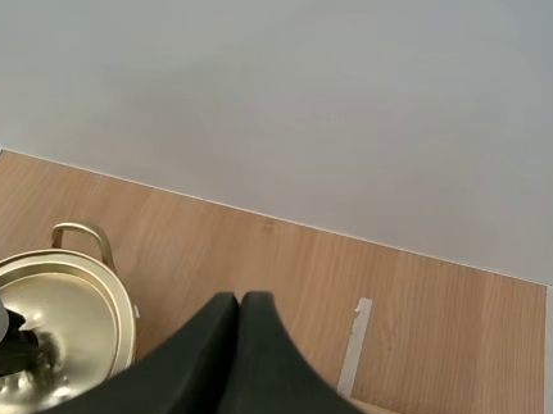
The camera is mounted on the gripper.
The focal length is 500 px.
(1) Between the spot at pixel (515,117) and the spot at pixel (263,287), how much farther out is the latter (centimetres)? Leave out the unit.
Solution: 17.6
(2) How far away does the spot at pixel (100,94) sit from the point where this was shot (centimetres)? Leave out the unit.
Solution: 42.6
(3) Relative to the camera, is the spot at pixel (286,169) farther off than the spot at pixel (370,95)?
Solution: Yes.
